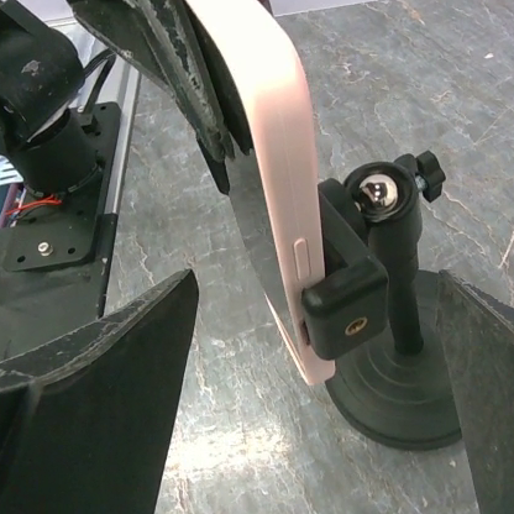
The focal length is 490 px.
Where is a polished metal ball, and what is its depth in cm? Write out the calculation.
Pixel: (378, 187)
Opposite edges: (361, 193), (398, 193)
Size in pixels = 398 - 361 = 37 px
Physical size ≈ 1.3 cm
Distance from the camera = focal length · physical size / size in pixels = 490 · 1.3 / 37 = 17.2 cm
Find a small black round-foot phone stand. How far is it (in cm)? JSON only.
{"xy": [392, 396], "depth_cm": 28.0}
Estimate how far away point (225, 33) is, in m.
0.09
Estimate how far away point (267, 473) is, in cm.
27.6
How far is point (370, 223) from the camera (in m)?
0.16
